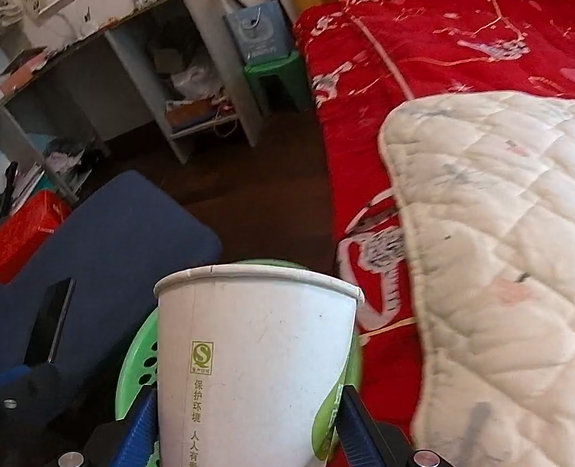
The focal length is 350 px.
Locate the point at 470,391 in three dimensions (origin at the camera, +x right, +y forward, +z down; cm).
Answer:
(11.1, 17.2, 8.6)

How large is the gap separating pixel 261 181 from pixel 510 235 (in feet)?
3.76

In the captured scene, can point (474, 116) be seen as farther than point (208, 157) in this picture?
No

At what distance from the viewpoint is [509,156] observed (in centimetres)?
29.4

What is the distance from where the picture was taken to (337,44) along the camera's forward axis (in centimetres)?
89.0

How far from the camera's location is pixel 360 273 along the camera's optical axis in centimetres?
36.1

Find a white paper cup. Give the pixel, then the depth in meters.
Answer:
(254, 405), 0.082 meters

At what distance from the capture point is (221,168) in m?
1.47

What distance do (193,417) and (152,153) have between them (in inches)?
76.10

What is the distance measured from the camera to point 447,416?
17.1cm

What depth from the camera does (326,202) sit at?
3.731ft

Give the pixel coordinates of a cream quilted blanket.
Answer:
[560, 269]

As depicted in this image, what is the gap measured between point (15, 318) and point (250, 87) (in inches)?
54.78

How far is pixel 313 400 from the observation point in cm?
8.8

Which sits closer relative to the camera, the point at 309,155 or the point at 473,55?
the point at 473,55

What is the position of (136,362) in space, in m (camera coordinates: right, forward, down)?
(-0.175, 0.362, 0.146)

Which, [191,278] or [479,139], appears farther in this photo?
[479,139]

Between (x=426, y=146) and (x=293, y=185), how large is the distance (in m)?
0.90

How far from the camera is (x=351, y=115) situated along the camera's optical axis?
1.919ft
